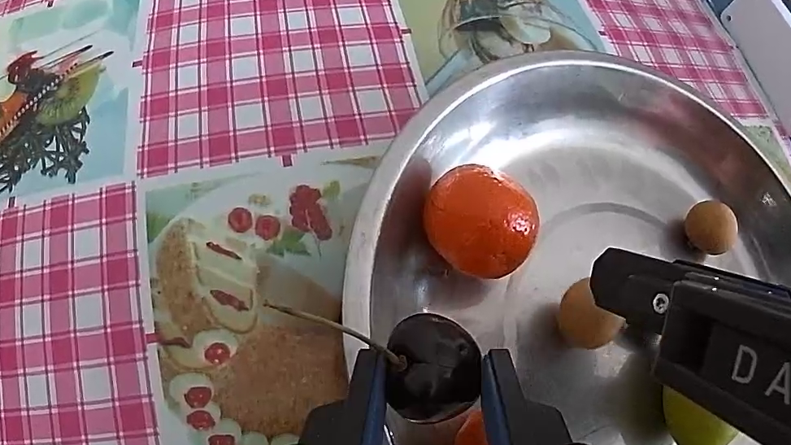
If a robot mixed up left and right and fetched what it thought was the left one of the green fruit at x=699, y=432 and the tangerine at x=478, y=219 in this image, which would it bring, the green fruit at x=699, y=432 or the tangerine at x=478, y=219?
The green fruit
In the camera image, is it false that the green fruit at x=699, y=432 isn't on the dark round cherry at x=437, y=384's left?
No
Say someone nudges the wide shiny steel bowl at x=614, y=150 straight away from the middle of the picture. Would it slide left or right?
Right
